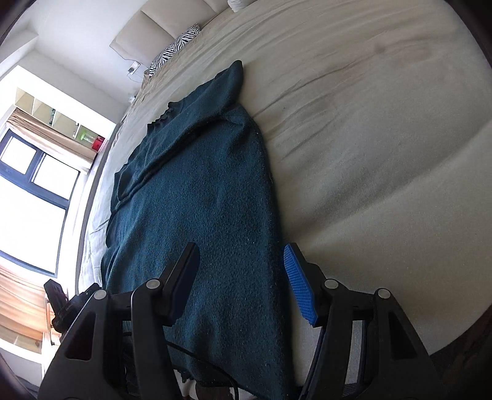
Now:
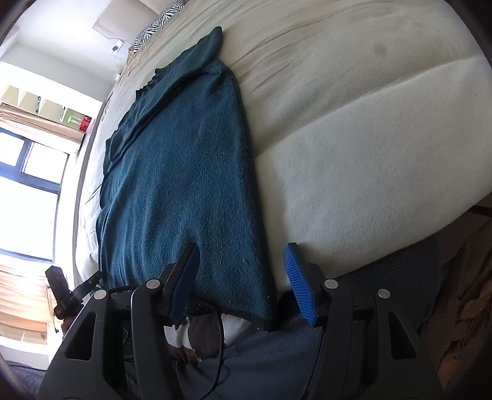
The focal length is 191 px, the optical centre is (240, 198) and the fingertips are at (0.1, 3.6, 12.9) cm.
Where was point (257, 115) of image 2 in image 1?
[291, 196]
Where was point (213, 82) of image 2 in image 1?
[234, 137]
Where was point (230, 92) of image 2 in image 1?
[257, 156]
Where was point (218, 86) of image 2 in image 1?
[241, 143]
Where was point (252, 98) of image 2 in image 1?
[284, 169]
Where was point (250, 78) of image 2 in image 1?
[280, 137]
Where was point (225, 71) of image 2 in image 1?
[249, 125]
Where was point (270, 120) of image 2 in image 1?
[306, 206]
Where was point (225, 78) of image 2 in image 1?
[249, 133]
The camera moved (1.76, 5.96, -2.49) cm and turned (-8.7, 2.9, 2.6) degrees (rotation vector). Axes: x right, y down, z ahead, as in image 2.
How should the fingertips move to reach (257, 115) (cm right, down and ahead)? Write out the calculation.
Same point in image 1: (291, 196)
Lens distortion: too large to triangulate
Depth ≈ 19.2 cm
Right of the camera ≈ 1.8 cm
Down from the camera ≈ -9.0 cm
Offset = (right, down, depth) - fingertips = (1.8, -9.0, 19.2) - (0.1, 3.6, 12.9) = (1.7, -12.6, 6.3) cm
Between the fingers? no
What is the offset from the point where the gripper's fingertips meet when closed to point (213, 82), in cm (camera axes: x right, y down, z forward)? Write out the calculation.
Same point in image 1: (234, 137)
Lens distortion: too large to triangulate
Depth ≈ 23.5 cm
Right of the camera ≈ -4.0 cm
Down from the camera ≈ -16.7 cm
Offset = (right, down, depth) - fingertips = (-4.0, -16.7, 23.5) - (0.1, 3.6, 12.9) = (-4.1, -20.3, 10.6) cm
Between the fingers? no
